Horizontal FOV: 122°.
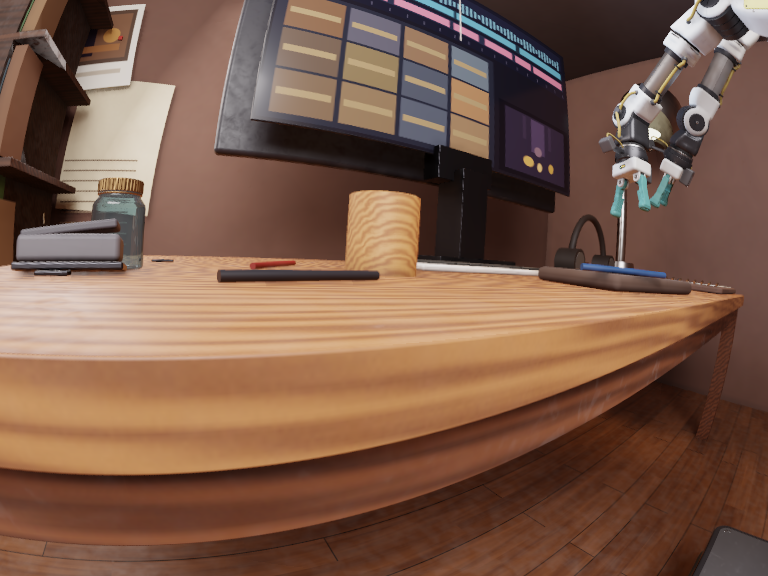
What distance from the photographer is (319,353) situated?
13.6 centimetres

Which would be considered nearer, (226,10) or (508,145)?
(508,145)

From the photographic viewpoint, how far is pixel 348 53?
1.001 meters

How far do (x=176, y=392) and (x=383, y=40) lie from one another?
1.303 m

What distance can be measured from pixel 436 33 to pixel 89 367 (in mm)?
1496

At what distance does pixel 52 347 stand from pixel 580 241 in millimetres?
3309

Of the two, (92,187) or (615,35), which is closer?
(92,187)

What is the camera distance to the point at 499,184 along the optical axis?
1575 millimetres

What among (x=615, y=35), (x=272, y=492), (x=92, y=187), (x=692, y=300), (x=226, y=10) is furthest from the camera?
(x=615, y=35)

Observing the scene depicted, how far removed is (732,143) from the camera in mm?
1532

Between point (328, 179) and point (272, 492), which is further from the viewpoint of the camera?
point (328, 179)

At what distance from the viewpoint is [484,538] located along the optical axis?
0.848m

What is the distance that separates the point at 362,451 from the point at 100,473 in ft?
0.415

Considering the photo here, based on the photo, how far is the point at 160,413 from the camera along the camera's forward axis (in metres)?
0.108

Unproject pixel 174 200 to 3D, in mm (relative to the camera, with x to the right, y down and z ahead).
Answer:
(-1111, -464, 1656)

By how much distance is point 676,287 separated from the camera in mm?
655

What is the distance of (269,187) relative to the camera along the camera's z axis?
6.249ft

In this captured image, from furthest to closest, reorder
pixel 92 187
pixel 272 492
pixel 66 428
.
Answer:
pixel 92 187
pixel 272 492
pixel 66 428

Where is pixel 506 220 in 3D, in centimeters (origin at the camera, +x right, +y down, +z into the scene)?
(101.1, -55.7, 283.2)

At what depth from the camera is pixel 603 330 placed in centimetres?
24.9

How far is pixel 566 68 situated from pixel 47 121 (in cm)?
372.5

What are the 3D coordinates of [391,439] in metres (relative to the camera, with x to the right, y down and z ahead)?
(0.003, 0.070, 0.158)

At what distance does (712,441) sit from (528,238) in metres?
2.225
